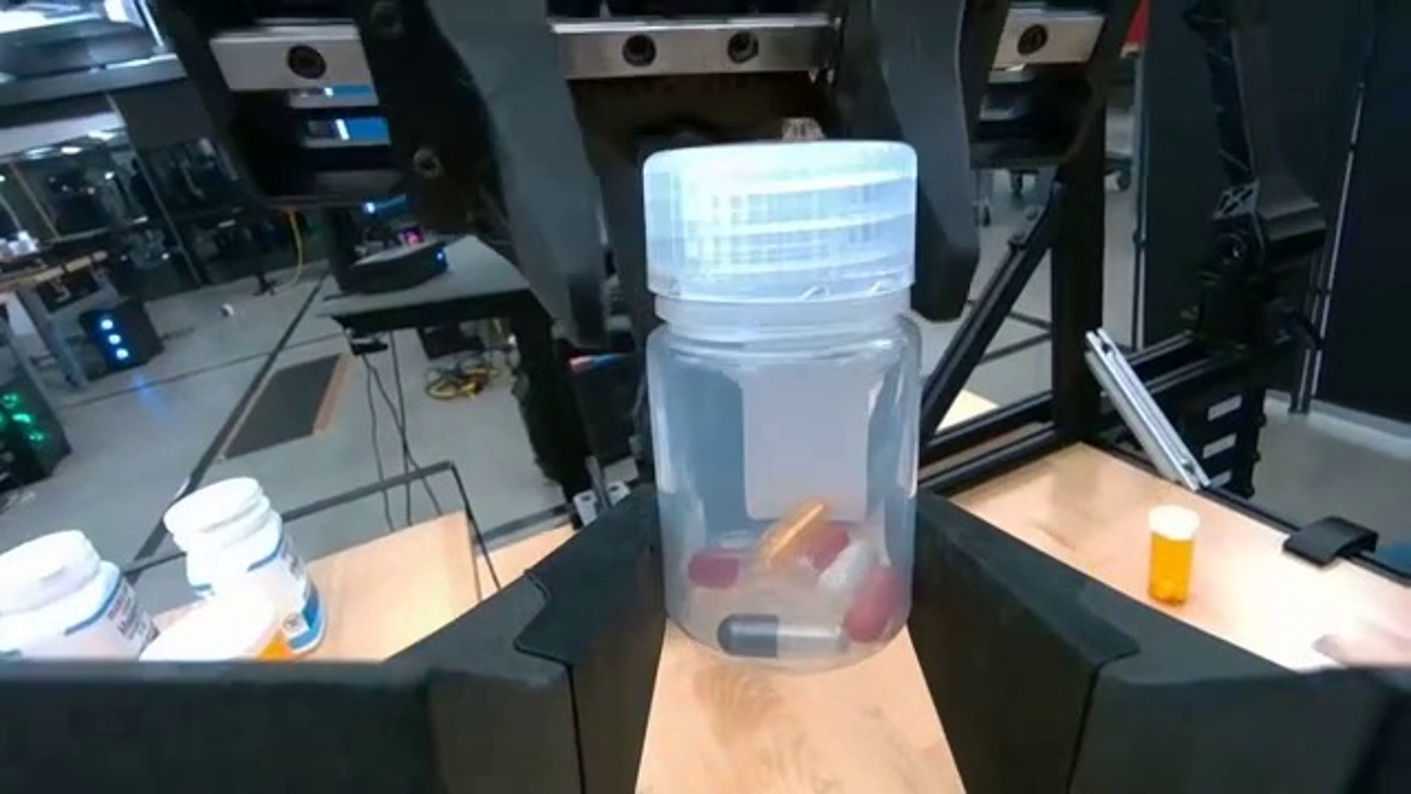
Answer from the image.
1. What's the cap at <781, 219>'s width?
1.6 centimetres
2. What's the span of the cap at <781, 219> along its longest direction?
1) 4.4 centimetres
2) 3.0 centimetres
2)
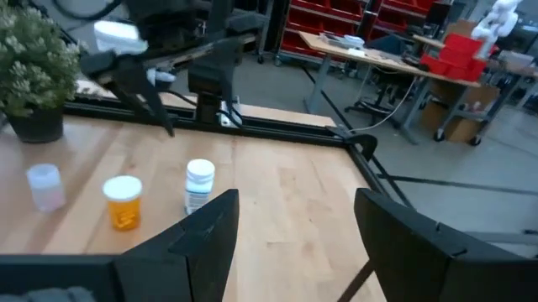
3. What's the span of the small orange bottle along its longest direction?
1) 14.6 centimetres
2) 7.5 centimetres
2)
